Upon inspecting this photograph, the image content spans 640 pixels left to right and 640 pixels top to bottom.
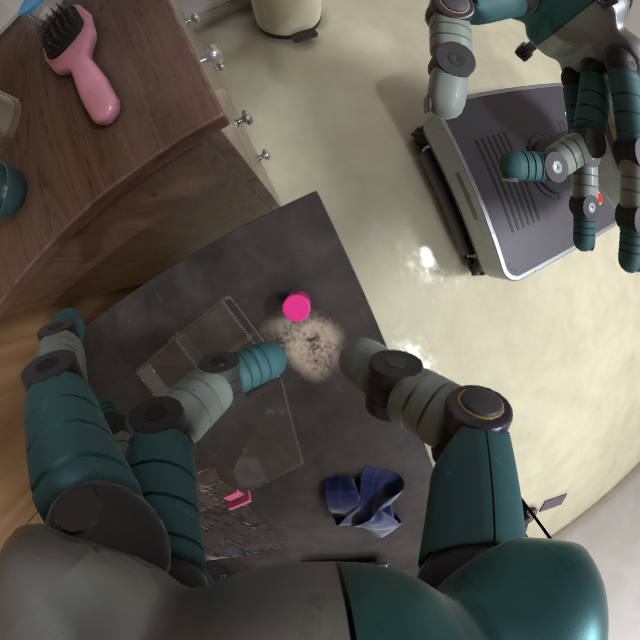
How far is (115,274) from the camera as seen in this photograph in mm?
463

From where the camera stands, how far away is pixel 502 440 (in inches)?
3.96

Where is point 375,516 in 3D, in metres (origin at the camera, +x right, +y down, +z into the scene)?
(0.067, 0.237, 0.309)

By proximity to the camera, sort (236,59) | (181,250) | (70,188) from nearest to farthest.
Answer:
1. (70,188)
2. (181,250)
3. (236,59)

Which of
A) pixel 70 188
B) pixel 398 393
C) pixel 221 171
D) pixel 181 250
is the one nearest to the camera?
pixel 398 393

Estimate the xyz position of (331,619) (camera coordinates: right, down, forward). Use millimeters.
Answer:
(1, 35, 23)

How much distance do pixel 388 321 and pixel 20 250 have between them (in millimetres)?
984

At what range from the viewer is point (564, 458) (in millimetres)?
1210

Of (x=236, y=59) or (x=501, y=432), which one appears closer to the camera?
(x=501, y=432)

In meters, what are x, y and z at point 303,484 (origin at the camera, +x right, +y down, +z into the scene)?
(-0.020, 0.204, 0.338)

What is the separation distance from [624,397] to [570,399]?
0.626 metres

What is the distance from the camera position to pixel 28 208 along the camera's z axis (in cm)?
18.2

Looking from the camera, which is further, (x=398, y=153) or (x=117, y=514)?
(x=398, y=153)

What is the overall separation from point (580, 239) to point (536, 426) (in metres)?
1.350

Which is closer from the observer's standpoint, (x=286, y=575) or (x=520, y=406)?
(x=286, y=575)

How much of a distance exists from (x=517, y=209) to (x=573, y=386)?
3.434ft

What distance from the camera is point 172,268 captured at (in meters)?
0.279

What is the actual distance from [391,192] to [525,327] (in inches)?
29.66

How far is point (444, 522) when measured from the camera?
7.6 cm

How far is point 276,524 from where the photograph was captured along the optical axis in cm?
35.6

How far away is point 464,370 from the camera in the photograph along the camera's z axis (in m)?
1.063

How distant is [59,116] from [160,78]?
0.119 m

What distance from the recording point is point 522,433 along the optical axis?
1.146 metres
